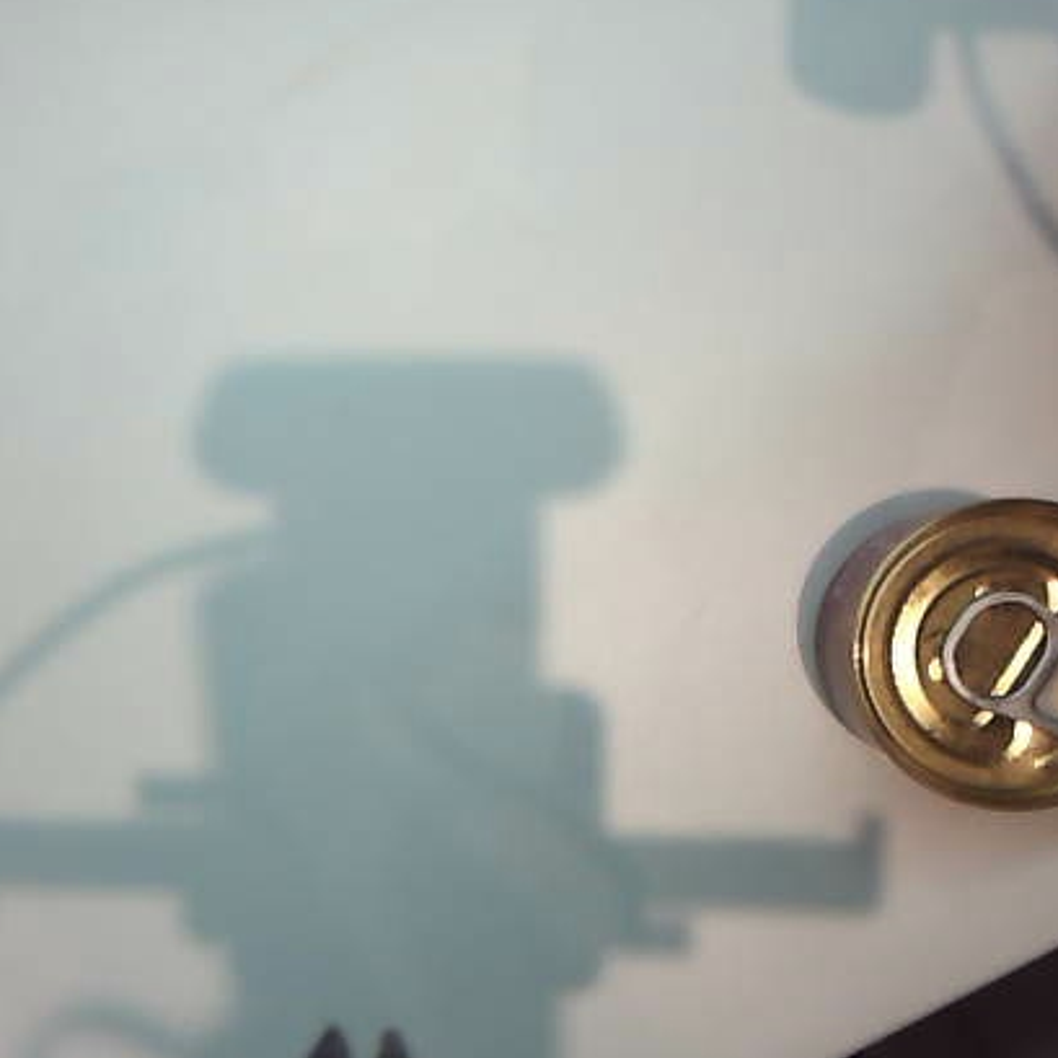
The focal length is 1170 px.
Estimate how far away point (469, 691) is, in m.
0.25
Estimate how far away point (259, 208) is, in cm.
25.0
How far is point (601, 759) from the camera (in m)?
0.25
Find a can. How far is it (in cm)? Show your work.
Pixel: (997, 640)
Edges: (994, 500), (994, 805)
Size in the image = 805 − 500 = 305 px
True size ≈ 5.4 cm
Distance = focal length × true size ÷ size in the image = 1170 × 5.4 ÷ 305 = 20.7 cm
